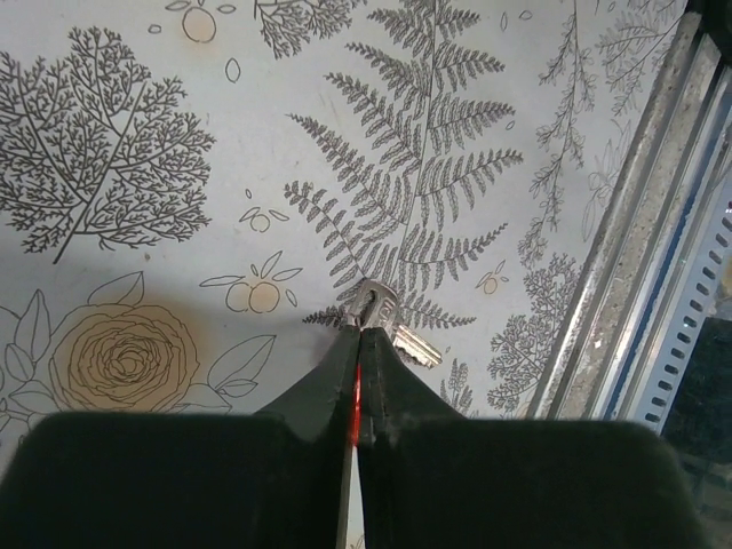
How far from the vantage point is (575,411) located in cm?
24.2

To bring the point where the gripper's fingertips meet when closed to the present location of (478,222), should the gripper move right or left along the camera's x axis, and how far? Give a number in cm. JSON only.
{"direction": "right", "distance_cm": 4.9}

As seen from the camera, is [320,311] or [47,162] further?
[320,311]

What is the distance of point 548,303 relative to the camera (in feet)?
0.70

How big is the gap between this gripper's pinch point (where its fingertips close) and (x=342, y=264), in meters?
0.03

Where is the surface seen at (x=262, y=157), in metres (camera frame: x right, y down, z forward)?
(-0.033, -0.038, 0.137)

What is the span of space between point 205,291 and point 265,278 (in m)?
0.02

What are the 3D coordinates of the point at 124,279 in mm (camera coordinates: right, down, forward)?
(-69, 0, 125)

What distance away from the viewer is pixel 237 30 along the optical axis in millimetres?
127

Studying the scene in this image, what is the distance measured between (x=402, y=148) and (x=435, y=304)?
0.06 m

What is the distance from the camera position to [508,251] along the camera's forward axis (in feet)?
0.64

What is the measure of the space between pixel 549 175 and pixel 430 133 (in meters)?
0.07

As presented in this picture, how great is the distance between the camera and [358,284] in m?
0.16

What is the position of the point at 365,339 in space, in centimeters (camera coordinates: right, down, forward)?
(-0.1, 1.7, 12.8)

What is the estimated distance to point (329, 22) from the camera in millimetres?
139

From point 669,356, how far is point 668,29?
7.35 inches

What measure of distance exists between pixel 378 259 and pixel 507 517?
0.14 m

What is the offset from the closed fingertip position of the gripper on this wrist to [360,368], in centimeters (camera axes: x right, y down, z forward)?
(0.2, 0.2, -4.4)

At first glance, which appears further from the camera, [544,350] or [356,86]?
[544,350]

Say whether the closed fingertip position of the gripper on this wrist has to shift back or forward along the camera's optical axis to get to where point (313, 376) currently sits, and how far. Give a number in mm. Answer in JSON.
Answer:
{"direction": "back", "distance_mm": 52}

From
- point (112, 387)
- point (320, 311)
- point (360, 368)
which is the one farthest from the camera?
point (320, 311)

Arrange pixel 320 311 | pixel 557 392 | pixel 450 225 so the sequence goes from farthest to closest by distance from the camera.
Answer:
pixel 557 392 > pixel 450 225 > pixel 320 311

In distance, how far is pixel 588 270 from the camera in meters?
0.22

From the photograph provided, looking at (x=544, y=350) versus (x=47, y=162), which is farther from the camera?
(x=544, y=350)

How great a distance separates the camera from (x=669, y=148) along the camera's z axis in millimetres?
239

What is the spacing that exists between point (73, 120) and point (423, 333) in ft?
0.44

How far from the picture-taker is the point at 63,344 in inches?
4.75
